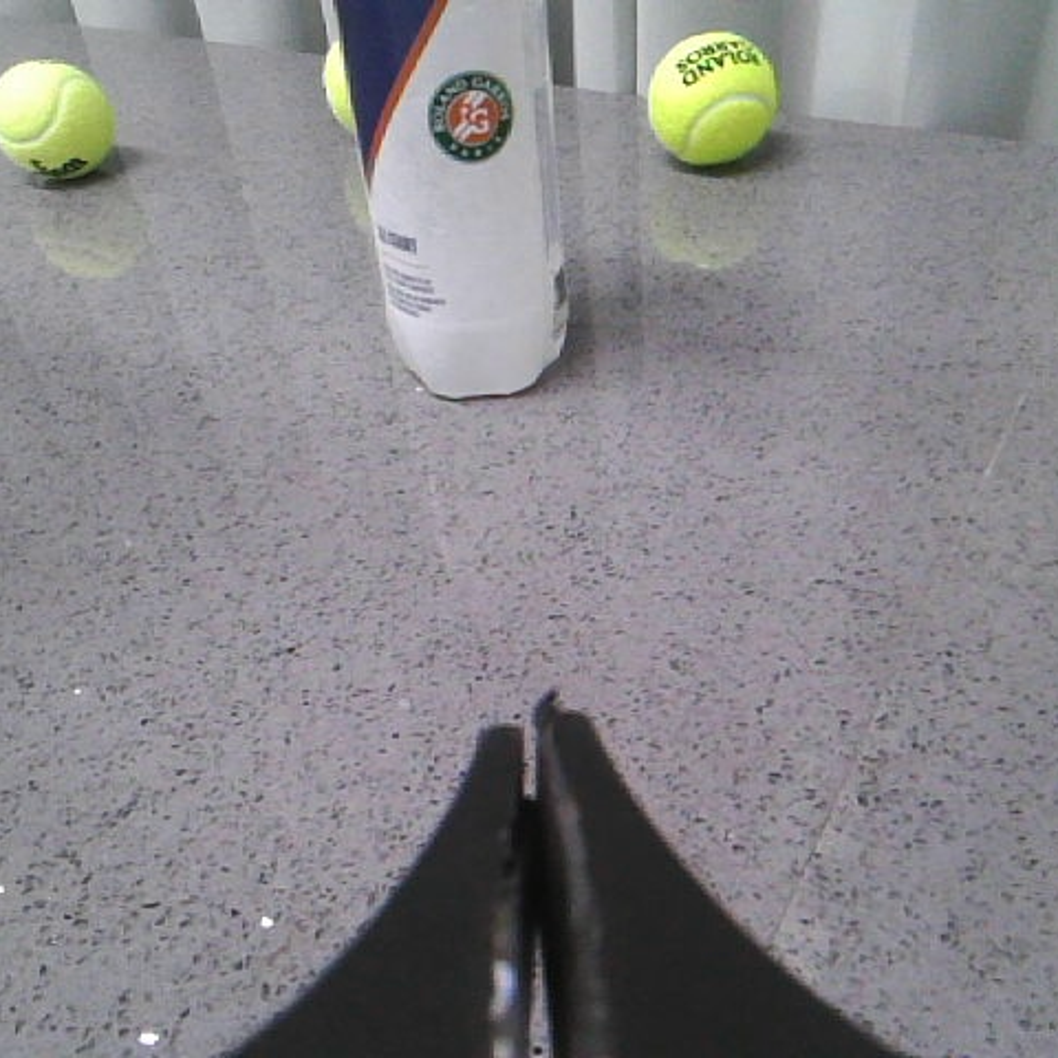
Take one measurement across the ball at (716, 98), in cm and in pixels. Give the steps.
True size ≈ 6.6 cm
Edge pixels: (649, 98), (776, 98)
Size in the image = 776 − 649 = 127 px
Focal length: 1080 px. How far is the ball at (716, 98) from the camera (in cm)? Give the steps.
Distance from the camera = focal length × true size / size in the image = 1080 × 6.6 / 127 = 56.1 cm
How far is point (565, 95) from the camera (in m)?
0.710
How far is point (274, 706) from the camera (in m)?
0.320
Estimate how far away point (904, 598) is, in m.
0.334
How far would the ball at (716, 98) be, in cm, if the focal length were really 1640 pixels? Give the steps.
Distance from the camera = focal length × true size / size in the image = 1640 × 6.6 / 127 = 85.2 cm
